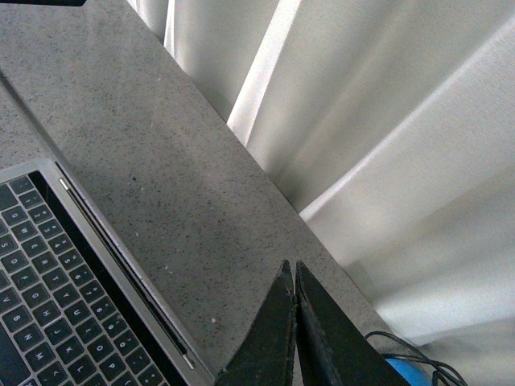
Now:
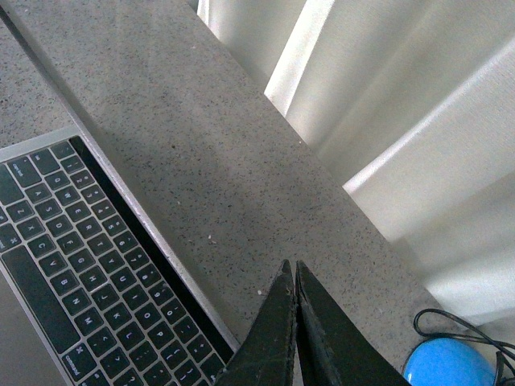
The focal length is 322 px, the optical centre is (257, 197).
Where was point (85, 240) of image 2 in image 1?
[40, 275]
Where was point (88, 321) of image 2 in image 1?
[39, 356]
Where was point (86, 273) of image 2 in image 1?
[40, 307]
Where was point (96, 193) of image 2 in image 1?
[53, 227]
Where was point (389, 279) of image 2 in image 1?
[340, 303]
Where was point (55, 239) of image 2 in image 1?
[9, 275]
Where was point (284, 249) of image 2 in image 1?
[239, 277]
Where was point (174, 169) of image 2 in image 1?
[133, 201]
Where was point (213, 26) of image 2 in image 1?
[179, 58]
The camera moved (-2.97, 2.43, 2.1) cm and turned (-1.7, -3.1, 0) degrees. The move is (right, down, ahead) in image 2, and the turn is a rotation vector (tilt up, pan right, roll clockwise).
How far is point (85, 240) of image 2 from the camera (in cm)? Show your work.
Same point in image 1: (40, 275)
Lens distortion: small
Without the rotation = (40, 275) rotated by (1.7, 3.1, 0) degrees = (66, 263)
Disparity in y = 263 − 240 = 23 px
Pixels from centre = 263 − 197 = 66 px
Depth = (focal length × move down − pixels from centre × move ahead) / disparity = (322 × 2.43 − 66 × 2.1) / 23 = (782.46 − 138.6) / 23 = 643.86 / 23 = 28.0 cm
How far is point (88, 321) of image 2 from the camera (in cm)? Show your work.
Same point in image 1: (39, 356)
Lens distortion: small
Without the rotation = (39, 356) rotated by (1.7, 3.1, 0) degrees = (66, 339)
Disparity in x = 66 − 88 = -22 px
Pixels from centre = 66 − 257 = -191 px
Depth = (focal length × move right − pixels from centre × move ahead) / disparity = (322 × (-2.97) − (-191) × 2.1) / (-22) = (-956.34 − (-401.1)) / (-22) = -555.24 / (-22) = 25.2 cm
